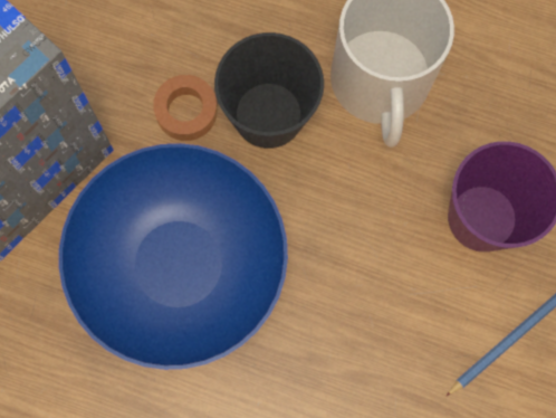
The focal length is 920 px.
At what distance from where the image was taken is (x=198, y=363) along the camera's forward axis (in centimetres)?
71.9

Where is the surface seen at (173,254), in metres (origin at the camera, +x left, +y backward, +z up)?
(0.090, -0.788, -0.039)

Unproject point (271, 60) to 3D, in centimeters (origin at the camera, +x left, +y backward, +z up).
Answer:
(0.5, -79.1, 12.7)

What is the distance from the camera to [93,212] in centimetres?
76.9

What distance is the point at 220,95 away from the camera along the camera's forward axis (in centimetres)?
75.0

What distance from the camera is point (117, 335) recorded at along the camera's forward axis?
2.453 feet

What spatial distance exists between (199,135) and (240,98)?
50 mm

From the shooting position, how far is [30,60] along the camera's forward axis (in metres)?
0.60

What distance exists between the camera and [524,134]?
2.698 ft

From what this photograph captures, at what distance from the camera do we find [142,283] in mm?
782

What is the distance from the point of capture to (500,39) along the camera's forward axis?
2.767 ft

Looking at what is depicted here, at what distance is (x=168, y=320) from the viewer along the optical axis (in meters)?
0.77

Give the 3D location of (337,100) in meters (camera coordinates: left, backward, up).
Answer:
(-0.053, -0.827, 0.098)
